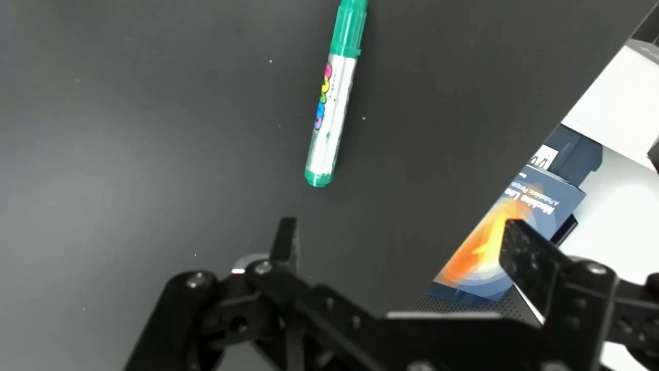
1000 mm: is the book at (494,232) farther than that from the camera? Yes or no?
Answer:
No.
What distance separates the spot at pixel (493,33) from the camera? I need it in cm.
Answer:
Approximately 23.2 cm.
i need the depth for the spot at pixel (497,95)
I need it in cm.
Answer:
About 25.2 cm from the camera.
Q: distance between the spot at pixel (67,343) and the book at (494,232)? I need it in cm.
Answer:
I'd say 56.3 cm.
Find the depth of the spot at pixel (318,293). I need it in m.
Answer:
Depth: 0.096 m.
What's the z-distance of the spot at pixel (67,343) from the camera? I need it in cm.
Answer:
Approximately 33.3 cm.
